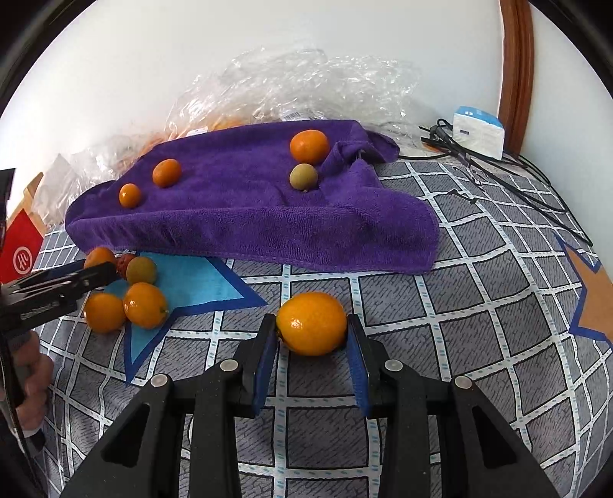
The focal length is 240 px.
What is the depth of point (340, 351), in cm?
11.4
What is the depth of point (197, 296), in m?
0.15
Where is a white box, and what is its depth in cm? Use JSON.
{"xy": [479, 132], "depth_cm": 24.9}
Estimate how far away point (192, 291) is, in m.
0.15
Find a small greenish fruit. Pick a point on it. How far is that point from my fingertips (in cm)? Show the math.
Where the fingertips would meet: pixel (312, 326), depth ≈ 12.9 cm
Small greenish fruit: pixel (304, 176), depth ≈ 19.7 cm
Forward = object depth - fingertip depth = 19.7 - 12.9 = 6.8 cm
Right of the fingertips ≈ -0.7 cm
Down from the fingertips ≈ -11.0 cm
Distance = √(forward² + right² + down²) = √(6.8² + (-0.7)² + (-11.0)²) = 13.0 cm
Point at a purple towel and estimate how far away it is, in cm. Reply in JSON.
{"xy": [249, 215], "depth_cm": 14.0}
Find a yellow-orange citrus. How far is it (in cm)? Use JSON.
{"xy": [312, 324], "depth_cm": 10.0}
